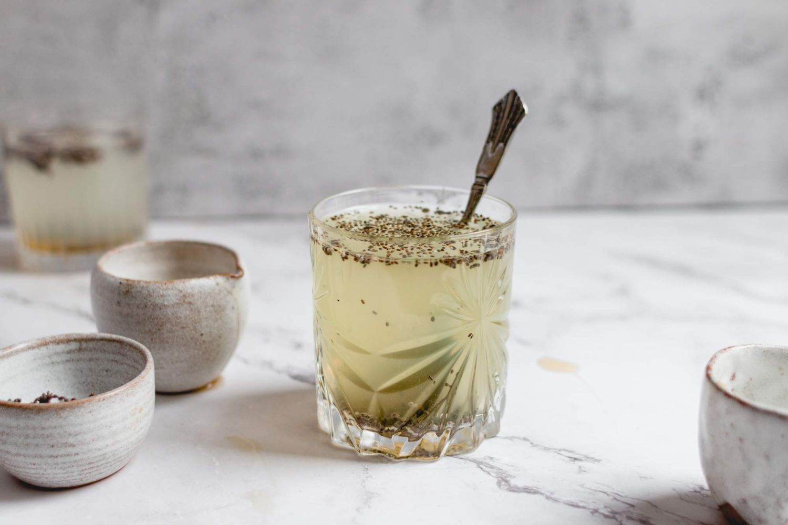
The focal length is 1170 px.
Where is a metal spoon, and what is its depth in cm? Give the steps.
Position in the image: (495, 146)
Edge pixels: (462, 225), (515, 91)
Size in pixels = √((515 − 462)² + (225 − 91)²) = 144 px
Physical size ≈ 5.7 cm
Depth = focal length × physical size ÷ size in pixels = 1170 × 5.7 ÷ 144 = 46.3 cm
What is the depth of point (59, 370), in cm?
45.1
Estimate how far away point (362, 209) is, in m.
0.473
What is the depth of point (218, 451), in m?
0.447
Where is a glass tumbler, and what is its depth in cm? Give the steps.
Position in the image: (411, 326)
Edge pixels: (411, 187), (411, 458)
Size in pixels = 458 − 187 = 271 px
Physical size ≈ 10.1 cm
Depth = focal length × physical size ÷ size in pixels = 1170 × 10.1 ÷ 271 = 43.6 cm
